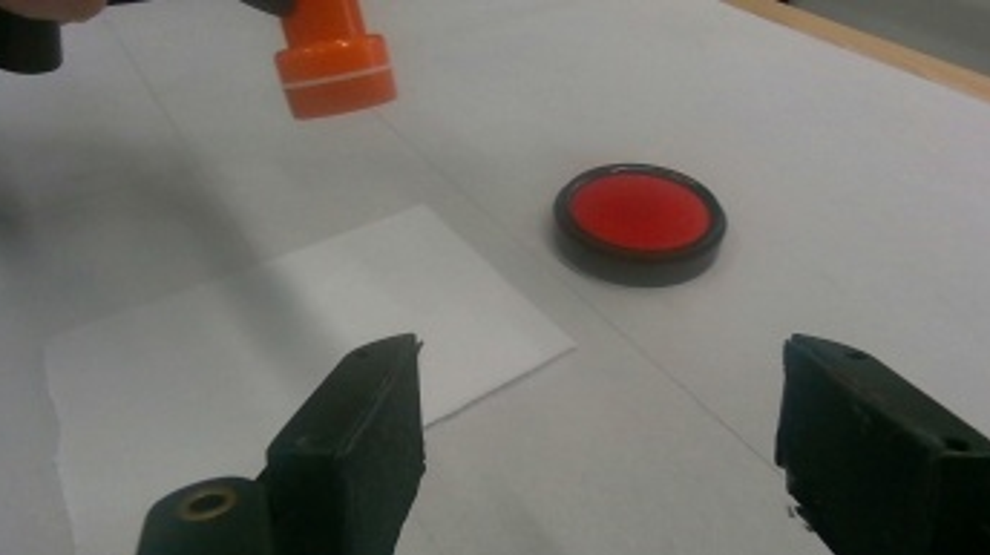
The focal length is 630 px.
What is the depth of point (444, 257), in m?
0.246
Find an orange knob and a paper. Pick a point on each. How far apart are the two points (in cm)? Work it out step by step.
Orange knob: pixel (332, 64), depth ≈ 13.4 cm
Paper: pixel (185, 378), depth ≈ 20.0 cm
Gap in the image plane ≈ 10.0 cm
Depth gap = 20.0 - 13.4 = 6.6 cm
Total distance = sqrt(gap in the image plane^2 + depth gap^2) = sqrt(10.0^2 + 6.6^2) = 12.0 cm
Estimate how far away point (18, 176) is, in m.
0.279
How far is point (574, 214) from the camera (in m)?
0.248
